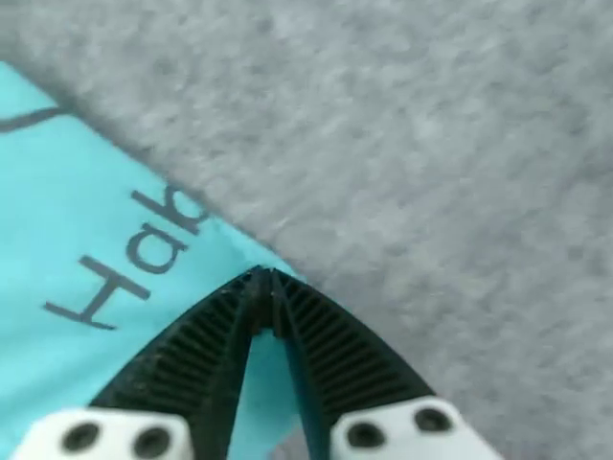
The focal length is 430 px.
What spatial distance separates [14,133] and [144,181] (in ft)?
0.100

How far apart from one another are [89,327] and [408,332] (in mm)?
92

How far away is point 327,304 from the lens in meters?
0.112

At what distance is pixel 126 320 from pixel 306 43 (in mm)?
87

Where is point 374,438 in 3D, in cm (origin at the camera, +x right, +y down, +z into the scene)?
(1.3, 3.7, 7.6)

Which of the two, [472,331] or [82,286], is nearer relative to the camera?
[82,286]

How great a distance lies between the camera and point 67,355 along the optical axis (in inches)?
4.61

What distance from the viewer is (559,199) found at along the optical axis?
13.2 centimetres

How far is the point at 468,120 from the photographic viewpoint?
121 mm

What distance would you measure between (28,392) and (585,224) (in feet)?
0.557

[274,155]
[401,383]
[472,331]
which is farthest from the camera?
[472,331]

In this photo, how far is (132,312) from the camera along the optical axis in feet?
0.392

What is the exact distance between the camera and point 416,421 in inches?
3.06

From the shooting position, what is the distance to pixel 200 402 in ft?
0.277

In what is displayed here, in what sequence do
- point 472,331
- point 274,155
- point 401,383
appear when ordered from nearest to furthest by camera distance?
point 401,383 < point 274,155 < point 472,331

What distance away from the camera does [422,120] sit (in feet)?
0.389

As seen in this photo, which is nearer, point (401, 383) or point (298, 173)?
point (401, 383)

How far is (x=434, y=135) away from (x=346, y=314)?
0.055 meters

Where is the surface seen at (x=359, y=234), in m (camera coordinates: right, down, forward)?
(0.017, 0.003, 0.125)

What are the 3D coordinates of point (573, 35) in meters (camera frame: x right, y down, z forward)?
(0.074, -0.051, 0.118)

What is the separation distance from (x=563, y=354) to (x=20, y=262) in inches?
6.69

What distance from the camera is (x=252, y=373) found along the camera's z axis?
127 millimetres

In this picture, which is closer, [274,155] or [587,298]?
[274,155]
